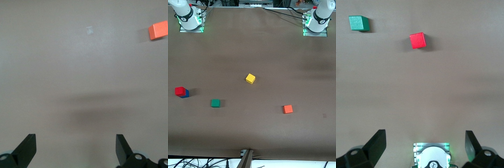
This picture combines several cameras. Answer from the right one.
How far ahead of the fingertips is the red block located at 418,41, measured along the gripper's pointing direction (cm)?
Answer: Approximately 38 cm.
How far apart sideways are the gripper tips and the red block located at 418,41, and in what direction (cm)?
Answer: Left: 5 cm.
